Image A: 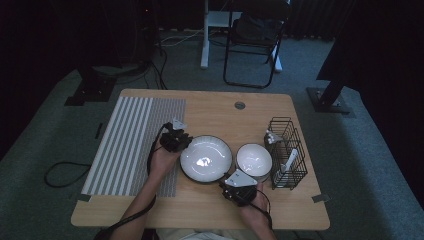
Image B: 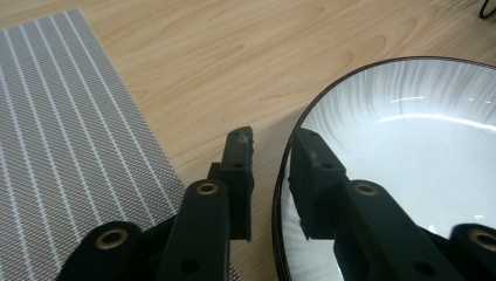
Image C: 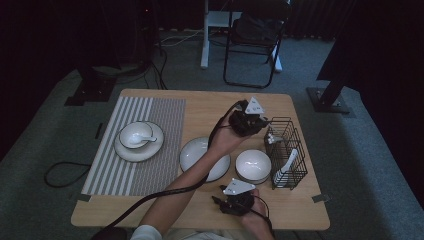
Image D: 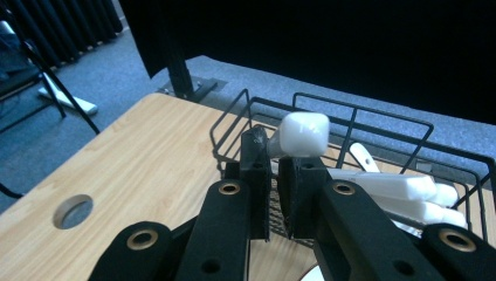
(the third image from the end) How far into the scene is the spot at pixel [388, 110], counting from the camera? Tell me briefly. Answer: 169 mm.
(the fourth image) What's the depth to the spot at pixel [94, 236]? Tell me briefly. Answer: Maybe 304 mm.
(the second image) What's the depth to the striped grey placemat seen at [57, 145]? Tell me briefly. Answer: 169 mm or so.
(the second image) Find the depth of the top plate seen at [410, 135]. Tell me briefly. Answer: Depth: 170 mm.
